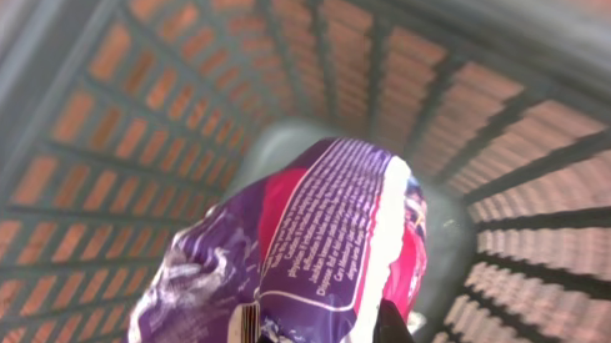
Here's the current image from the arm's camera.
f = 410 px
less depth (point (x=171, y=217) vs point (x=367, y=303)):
point (x=367, y=303)
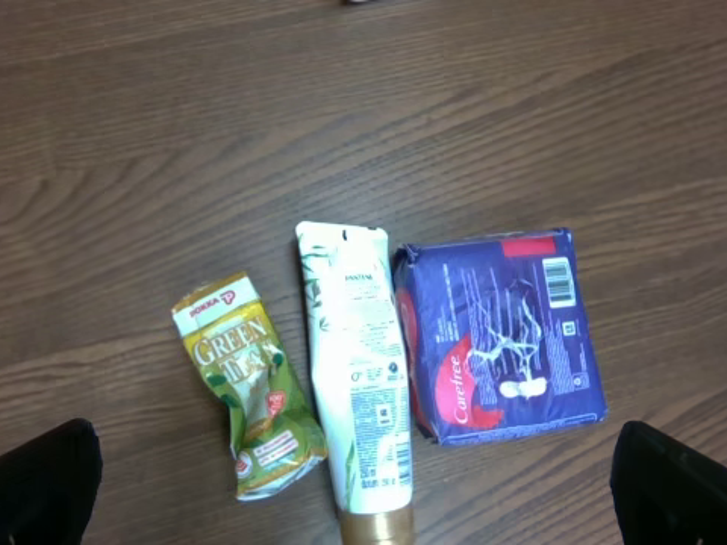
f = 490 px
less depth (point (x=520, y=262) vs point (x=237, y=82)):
point (x=520, y=262)
